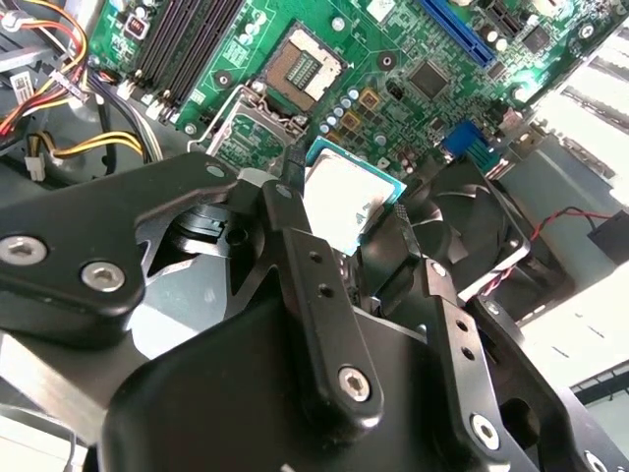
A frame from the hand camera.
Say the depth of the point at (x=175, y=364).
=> About 61 millimeters.
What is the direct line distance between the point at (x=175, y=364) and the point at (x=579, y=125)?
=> Around 230 millimeters.
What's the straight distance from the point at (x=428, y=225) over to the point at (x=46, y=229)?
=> ~179 millimeters
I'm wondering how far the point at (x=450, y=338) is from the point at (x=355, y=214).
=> Estimated: 69 millimeters.
